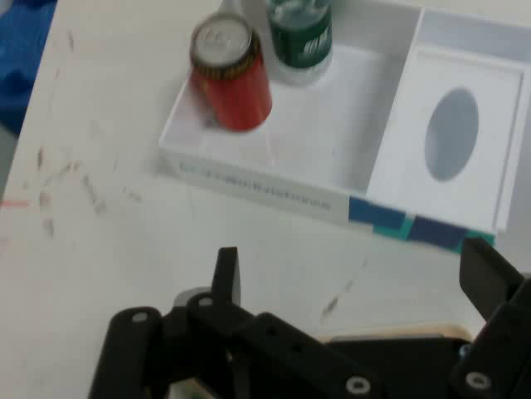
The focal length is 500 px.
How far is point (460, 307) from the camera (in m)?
0.446
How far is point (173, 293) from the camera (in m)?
0.480
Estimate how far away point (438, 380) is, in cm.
10.1
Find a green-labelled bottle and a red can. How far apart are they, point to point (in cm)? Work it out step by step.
Green-labelled bottle: pixel (298, 37), depth ≈ 44.9 cm
Red can: pixel (231, 73), depth ≈ 42.0 cm
Gap across the image ≈ 7.0 cm
Depth gap = 44.9 - 42.0 = 2.9 cm
Straight-line distance = √(gap across the image² + depth gap²) = √(7.0² + 2.9²) = 7.6 cm
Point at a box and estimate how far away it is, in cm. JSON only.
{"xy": [275, 187], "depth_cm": 45.2}
